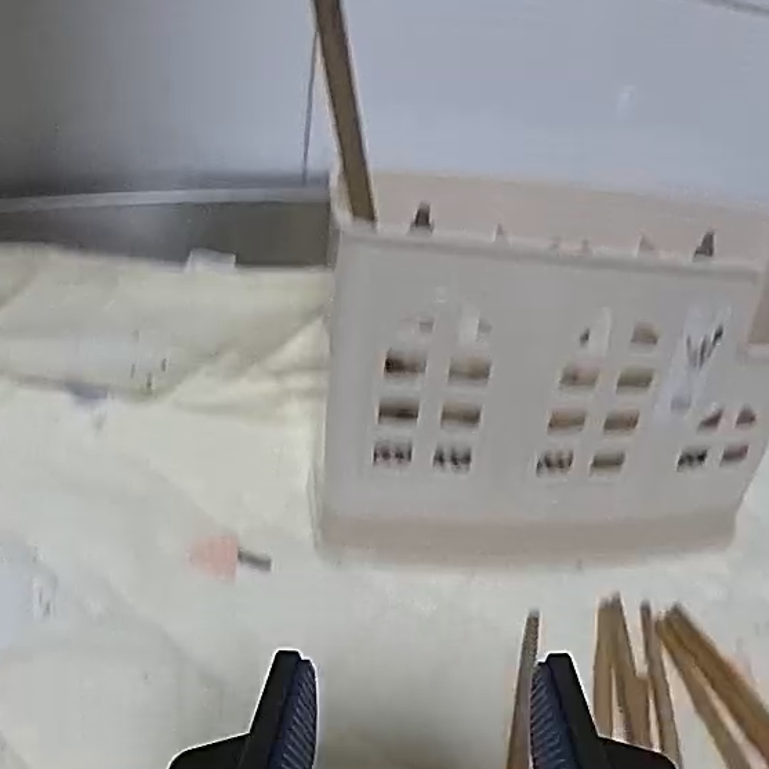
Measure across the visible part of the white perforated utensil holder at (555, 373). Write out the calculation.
True span ≈ 15.1 cm
Edges: (555, 561), (577, 190)
Apparent span = √((577 - 555)² + (561 - 190)²) = 372 px
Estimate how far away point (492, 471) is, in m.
0.32
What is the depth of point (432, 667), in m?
0.30
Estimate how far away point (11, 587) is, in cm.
29.2
